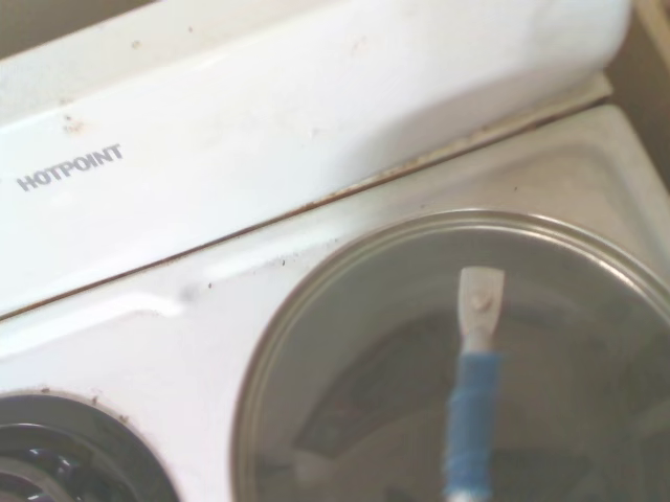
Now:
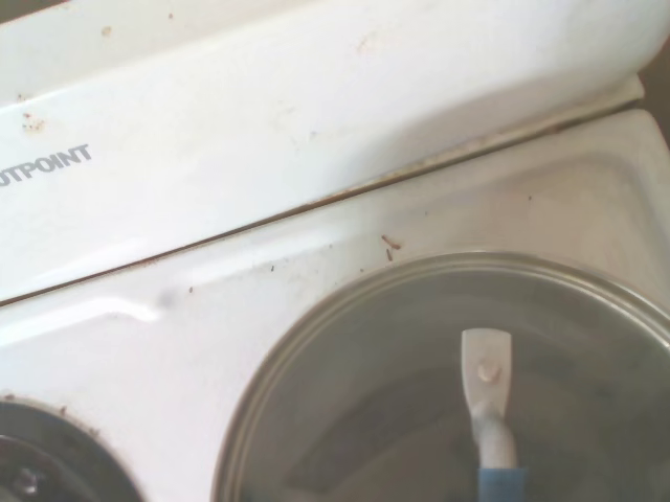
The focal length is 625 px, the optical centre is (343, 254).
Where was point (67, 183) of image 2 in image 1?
[100, 181]
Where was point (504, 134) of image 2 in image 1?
[487, 131]
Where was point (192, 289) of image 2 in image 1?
[211, 284]
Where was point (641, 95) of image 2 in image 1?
[609, 92]
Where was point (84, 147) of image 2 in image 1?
[116, 147]
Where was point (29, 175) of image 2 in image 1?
[68, 173]
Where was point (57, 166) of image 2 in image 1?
[92, 165]
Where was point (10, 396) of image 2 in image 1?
[46, 390]
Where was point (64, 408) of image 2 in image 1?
[95, 398]
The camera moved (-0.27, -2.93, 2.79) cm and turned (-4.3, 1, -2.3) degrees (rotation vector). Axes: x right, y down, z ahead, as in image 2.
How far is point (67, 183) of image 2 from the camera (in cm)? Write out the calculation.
Match in image 1: (100, 181)
Lens distortion: small
Corrected for the turn = (100, 181) rotated by (4.3, -1, 2.3) degrees = (88, 122)
Shift in y = 122 − 183 = -61 px
Pixels from centre = 122 − 254 = -132 px
Depth = (focal length × move down − pixels from centre × move ahead) ÷ shift = (625 × (-2.93) − (-132) × 2.79) ÷ (-61) = (-1831.25 − (-368.28)) ÷ (-61) = -1462.97 ÷ (-61) = 24.0 cm
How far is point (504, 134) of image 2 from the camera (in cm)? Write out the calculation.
Match in image 1: (487, 131)
Lens distortion: small
Corrected for the turn = (487, 131) rotated by (4.3, -1, 2.3) degrees = (484, 88)
Shift in y = 88 − 134 = -46 px
Pixels from centre = 88 − 254 = -166 px
Depth = (focal length × move down − pixels from centre × move ahead) ÷ shift = (625 × (-2.93) − (-166) × 2.79) ÷ (-46) = (-1831.25 − (-463.14)) ÷ (-46) = -1368.11 ÷ (-46) = 29.7 cm
